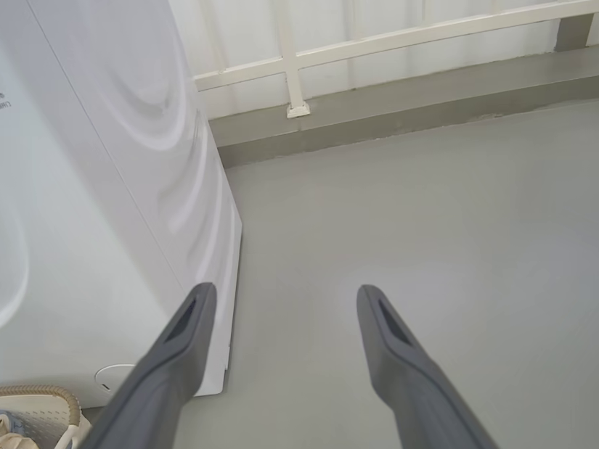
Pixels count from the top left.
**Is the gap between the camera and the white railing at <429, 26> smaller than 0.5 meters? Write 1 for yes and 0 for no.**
0

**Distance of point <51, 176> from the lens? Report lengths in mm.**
Point <51, 176> sits about 267 millimeters away.

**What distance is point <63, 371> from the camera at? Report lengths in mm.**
About 432 millimeters.

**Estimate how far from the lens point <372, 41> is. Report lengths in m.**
Maybe 1.028 meters.

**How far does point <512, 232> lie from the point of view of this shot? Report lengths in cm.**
It's about 67.0 centimeters away.

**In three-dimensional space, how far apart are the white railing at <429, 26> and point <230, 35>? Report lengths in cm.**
Around 55.8 centimeters.

